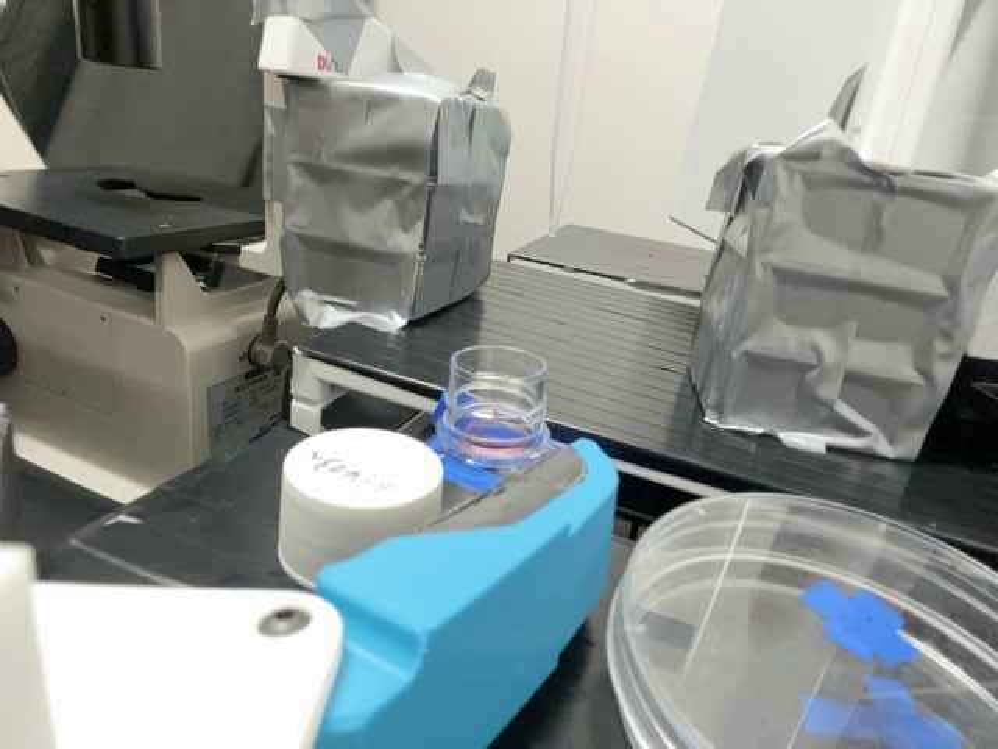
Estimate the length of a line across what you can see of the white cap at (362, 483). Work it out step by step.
Real span ~ 4.1 cm
Endpoints: (277, 527), (430, 449)
Span in pixels = sqrt((430 - 277)**2 + (527 - 449)**2) = 172 px
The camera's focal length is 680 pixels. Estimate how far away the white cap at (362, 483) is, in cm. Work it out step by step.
Depth = focal length * real span / span in pixels = 680 * 4.1 / 172 = 16.2 cm
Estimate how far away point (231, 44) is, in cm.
109.3
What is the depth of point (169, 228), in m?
0.382
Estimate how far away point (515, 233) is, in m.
1.192
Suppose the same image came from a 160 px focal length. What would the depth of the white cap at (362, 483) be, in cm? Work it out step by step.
Depth = focal length * real span / span in pixels = 160 * 4.1 / 172 = 3.8 cm
